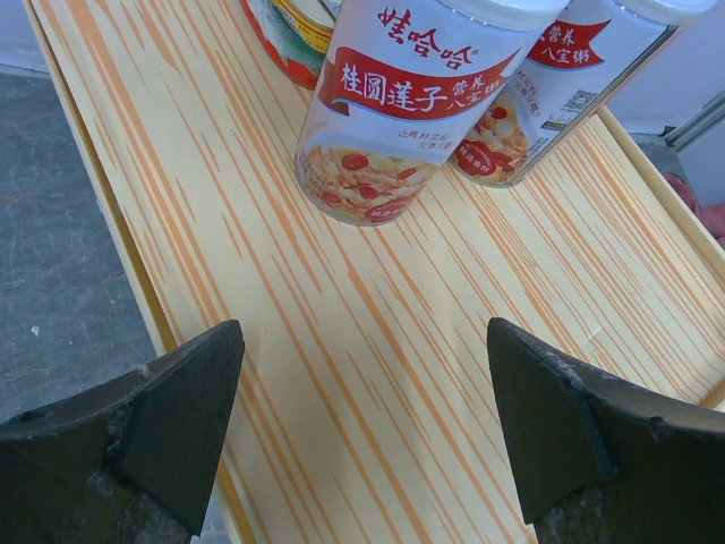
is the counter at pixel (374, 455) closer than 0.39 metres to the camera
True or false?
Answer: true
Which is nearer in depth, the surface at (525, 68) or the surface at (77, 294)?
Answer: The closer one is the surface at (525, 68).
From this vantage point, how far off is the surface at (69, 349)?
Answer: Around 0.431 metres.
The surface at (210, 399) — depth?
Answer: 0.118 metres from the camera.
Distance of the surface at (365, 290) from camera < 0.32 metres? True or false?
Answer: true
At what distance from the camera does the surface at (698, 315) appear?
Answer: The camera is 0.257 metres from the surface at (698, 315).
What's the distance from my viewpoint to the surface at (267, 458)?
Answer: About 0.155 metres from the camera.
